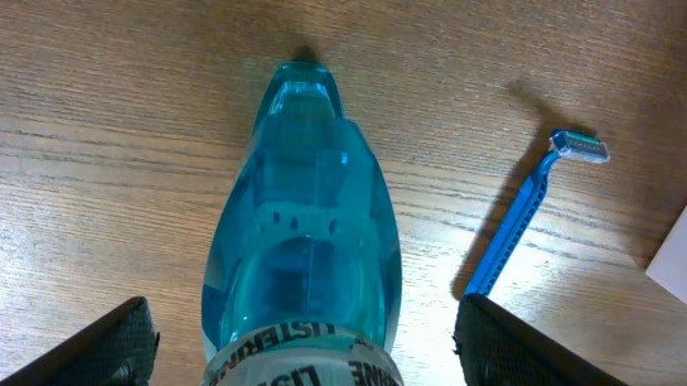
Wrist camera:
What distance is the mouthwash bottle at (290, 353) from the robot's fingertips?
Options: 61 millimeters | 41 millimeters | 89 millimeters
41 millimeters
